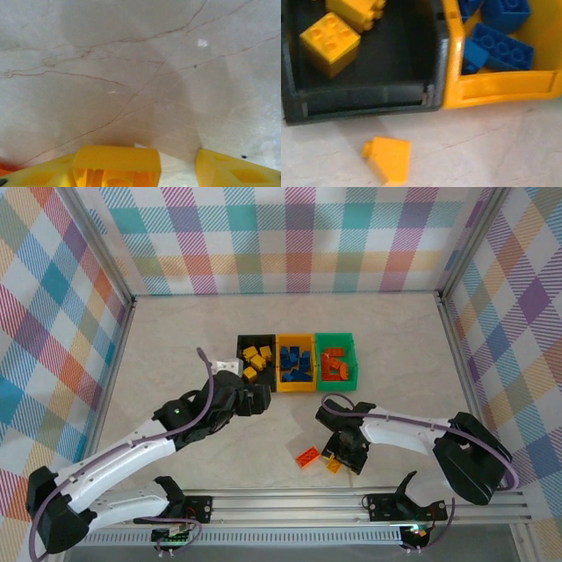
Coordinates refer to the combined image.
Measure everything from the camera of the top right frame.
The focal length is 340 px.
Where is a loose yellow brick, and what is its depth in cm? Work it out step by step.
Pixel: (388, 158)
Edges: (383, 184), (388, 138)
Size in pixels = √((388 - 383)² + (184 - 138)²) = 46 px
True size ≈ 3.4 cm
Distance from the camera = focal length · true size / size in pixels = 340 · 3.4 / 46 = 25.1 cm
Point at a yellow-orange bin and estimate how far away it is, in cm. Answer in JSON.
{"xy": [508, 89], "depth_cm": 29.4}
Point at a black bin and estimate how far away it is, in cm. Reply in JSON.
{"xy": [362, 101], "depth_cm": 25.5}
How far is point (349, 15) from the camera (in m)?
0.296
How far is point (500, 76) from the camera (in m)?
0.286
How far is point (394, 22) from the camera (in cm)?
32.7
